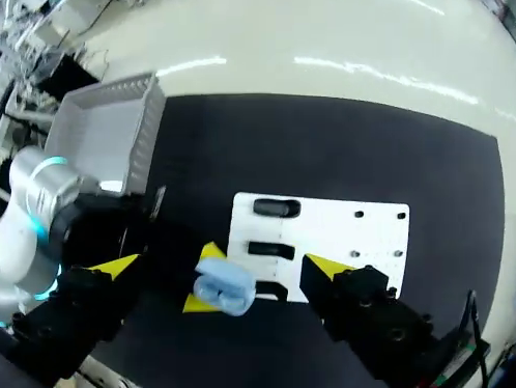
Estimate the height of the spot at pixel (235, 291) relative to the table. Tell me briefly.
Its height is 18.0 centimetres.
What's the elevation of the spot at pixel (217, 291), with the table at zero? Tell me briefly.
Its height is 17.6 centimetres.
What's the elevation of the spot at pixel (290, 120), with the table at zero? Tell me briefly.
Its height is 0.0 centimetres.
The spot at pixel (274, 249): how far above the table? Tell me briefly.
Its height is 2.6 centimetres.
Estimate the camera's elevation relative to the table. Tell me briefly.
The camera is at 34.0 centimetres.
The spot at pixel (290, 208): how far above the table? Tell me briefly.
It's 3.3 centimetres up.
